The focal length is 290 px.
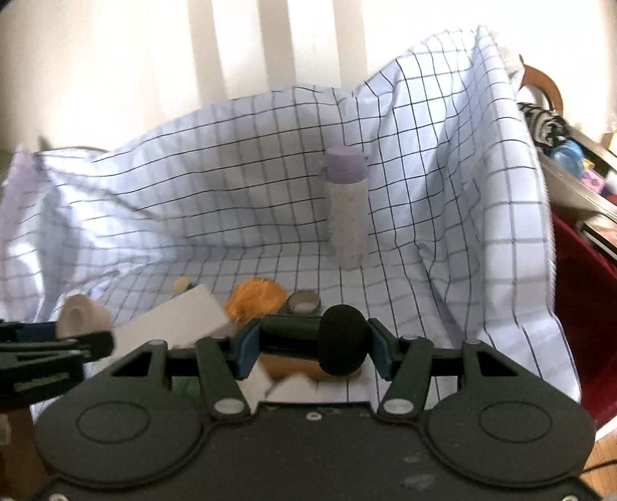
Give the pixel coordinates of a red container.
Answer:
(582,308)

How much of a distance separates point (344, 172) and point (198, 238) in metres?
0.291

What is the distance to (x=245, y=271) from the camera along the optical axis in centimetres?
46.3

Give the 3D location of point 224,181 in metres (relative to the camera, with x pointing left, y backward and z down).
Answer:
(0.152, -0.450, -0.121)

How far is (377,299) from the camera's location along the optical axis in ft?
1.274

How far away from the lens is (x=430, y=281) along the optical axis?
395 millimetres

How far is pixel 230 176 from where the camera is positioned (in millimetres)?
447

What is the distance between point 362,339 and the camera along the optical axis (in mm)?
114

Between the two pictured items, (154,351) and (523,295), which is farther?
(523,295)

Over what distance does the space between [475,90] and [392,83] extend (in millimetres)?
135

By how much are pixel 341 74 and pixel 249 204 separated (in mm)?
275

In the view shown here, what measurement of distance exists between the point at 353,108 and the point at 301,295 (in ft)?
0.953

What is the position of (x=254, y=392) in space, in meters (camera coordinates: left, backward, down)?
(0.060, -0.254, 0.135)

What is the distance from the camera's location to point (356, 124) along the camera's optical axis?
40.5 cm

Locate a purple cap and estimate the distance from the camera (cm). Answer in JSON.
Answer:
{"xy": [345, 165], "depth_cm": 35.5}

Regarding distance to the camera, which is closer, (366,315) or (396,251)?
(366,315)

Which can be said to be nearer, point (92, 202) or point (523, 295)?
point (523, 295)

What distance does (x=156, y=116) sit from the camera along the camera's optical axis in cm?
42.9

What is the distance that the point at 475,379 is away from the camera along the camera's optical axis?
2.42 inches
